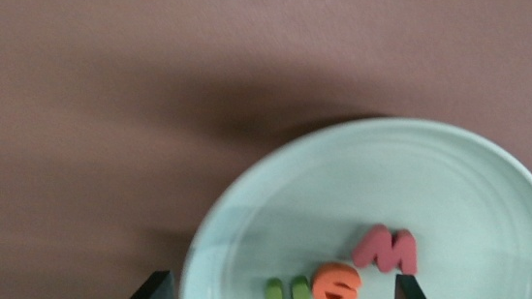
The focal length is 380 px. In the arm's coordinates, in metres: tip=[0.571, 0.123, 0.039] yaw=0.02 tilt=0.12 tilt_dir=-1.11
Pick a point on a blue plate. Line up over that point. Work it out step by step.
Blue plate: pixel (485, 225)
Going straight down, the gripper lands at: (287, 241)
Offset right in the picture ~ 0.108 m
Offset up in the picture ~ 0.005 m
Picture right, in the arm's axes = (cos(yaw), sin(yaw)) = (cos(0.02), sin(0.02)) = (1.000, 0.020)
Picture up, in the arm's axes = (-sin(yaw), cos(yaw)) = (-0.020, 1.000)
Move = offset right * picture right + offset up * picture up = 0.108 * (1.000, 0.020) + 0.005 * (-0.020, 1.000) = (0.108, 0.007) m
Goal = tip + move = (0.571, 0.123) + (0.108, 0.007) = (0.679, 0.130) m
Distance to move = sqrt(0.108**2 + 0.007**2) = 0.108 m
Lined up before moving (within 0.02 m)? 0.108 >= 0.02, so no
